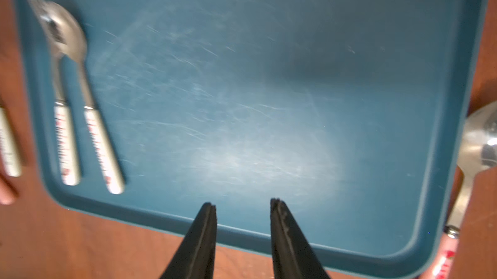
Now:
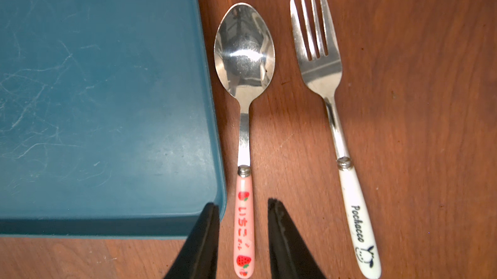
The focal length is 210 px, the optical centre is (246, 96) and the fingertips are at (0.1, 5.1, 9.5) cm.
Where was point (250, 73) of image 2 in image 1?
[487, 155]
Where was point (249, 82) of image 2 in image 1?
[485, 162]
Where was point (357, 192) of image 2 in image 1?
out of view
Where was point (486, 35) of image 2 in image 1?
out of view
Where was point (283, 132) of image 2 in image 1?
[496, 204]
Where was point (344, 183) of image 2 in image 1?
out of view
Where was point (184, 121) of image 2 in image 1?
[401, 178]
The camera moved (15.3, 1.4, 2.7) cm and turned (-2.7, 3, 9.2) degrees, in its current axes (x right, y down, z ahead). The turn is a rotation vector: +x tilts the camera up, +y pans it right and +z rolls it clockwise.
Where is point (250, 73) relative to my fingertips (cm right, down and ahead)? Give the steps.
Same point in image 1: (487, 155)
Lens distortion: small
Without the rotation = (487, 155) rotated by (2.7, -3, -9.2) degrees = (466, 106)
Disparity in x = 466 - 250 = 216 px
Pixels from centre = 466 - 246 = 220 px
Depth = (focal length · move right - pixels from centre · move ahead) / disparity = (210 · 15.3 - 220 · 2.7) / 216 = (3213 - 594) / 216 = 2619 / 216 = 12.1 cm
Right of the camera = (x - centre x) · depth / focal length = (250 - 246) · 12.1 / 210 = 0.2 cm
Down from the camera = (y - centre y) · depth / focal length = (73 - 96) · 12.1 / 210 = -1.3 cm
Offset = (right, down, depth) - fingertips = (0.2, -1.3, 12.1) - (0.1, 5.1, 9.5) = (0.1, -6.4, 2.6) cm
Between the fingers? no
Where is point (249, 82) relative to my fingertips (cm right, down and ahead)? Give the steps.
Same point in image 1: (485, 162)
Lens distortion: small
Without the rotation = (485, 162) rotated by (2.7, -3, -9.2) degrees = (465, 113)
Disparity in x = 465 - 249 = 216 px
Pixels from centre = 465 - 246 = 219 px
Depth = (focal length · move right - pixels from centre · move ahead) / disparity = (210 · 15.3 - 219 · 2.7) / 216 = (3213 - 591.3) / 216 = 2621.7 / 216 = 12.1 cm
Right of the camera = (x - centre x) · depth / focal length = (249 - 246) · 12.1 / 210 = 0.2 cm
Down from the camera = (y - centre y) · depth / focal length = (82 - 96) · 12.1 / 210 = -0.8 cm
Offset = (right, down, depth) - fingertips = (0.2, -0.8, 12.1) - (0.1, 5.1, 9.5) = (0.1, -5.9, 2.6) cm
Between the fingers? no
